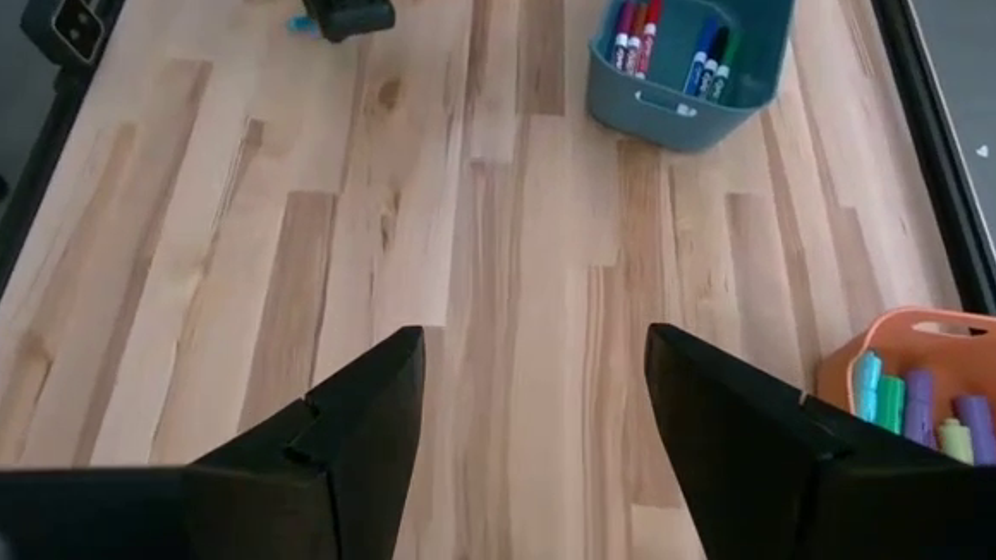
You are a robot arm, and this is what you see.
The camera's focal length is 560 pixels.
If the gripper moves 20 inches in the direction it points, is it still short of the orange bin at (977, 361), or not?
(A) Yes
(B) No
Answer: (B)
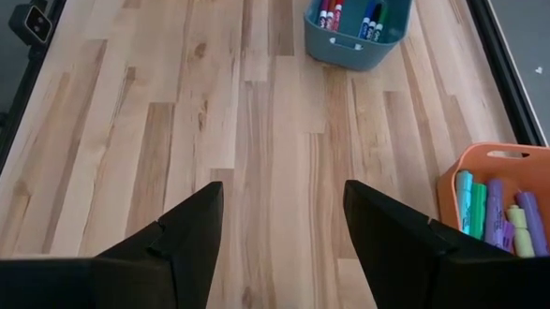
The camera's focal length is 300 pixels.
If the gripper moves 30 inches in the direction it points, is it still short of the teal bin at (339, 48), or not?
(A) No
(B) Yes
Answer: (A)
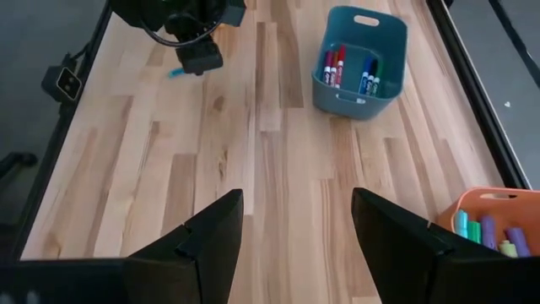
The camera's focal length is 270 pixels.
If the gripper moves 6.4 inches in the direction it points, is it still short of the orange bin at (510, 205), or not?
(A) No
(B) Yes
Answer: (B)
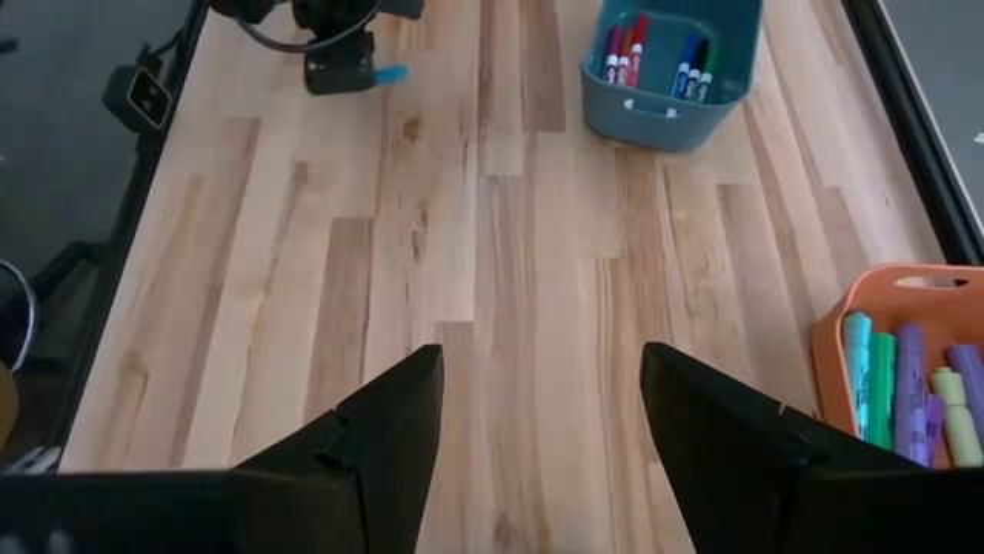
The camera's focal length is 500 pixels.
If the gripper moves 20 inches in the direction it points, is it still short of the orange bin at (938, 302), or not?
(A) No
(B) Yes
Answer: (A)
